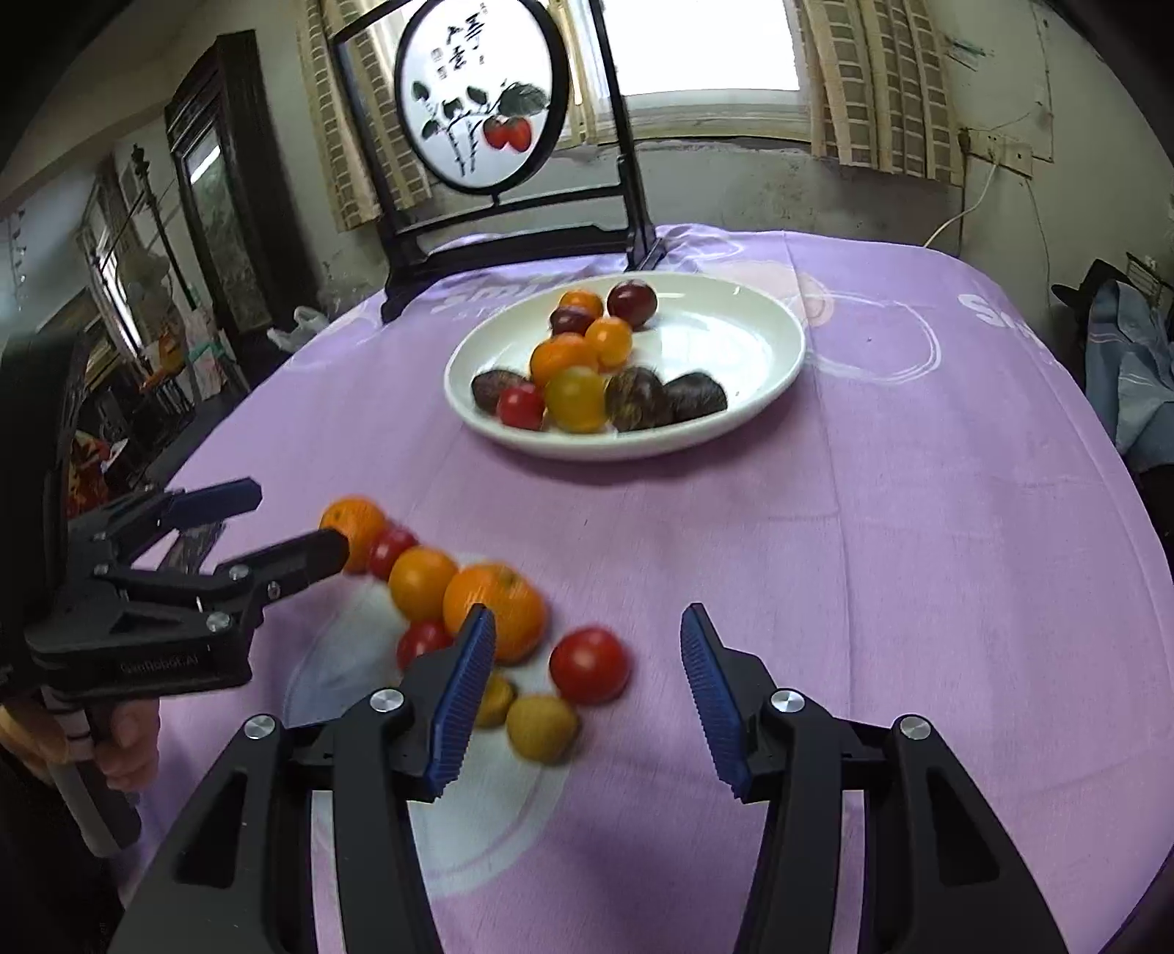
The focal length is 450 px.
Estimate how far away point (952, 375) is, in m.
0.244
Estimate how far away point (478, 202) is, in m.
1.023
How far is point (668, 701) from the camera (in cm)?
15.9
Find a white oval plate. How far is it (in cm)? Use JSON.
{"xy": [723, 329], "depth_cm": 32.5}
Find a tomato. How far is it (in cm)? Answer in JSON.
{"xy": [588, 660], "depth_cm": 15.3}
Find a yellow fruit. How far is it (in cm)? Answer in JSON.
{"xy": [540, 723], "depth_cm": 14.3}
